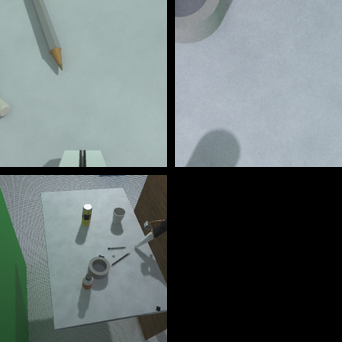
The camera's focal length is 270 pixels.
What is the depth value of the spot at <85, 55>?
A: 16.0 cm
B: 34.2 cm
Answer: A: 16.0 cm
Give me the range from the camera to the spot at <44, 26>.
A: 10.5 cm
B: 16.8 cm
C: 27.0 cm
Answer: B: 16.8 cm
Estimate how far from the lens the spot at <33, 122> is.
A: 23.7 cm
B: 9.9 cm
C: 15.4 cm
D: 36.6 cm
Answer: C: 15.4 cm
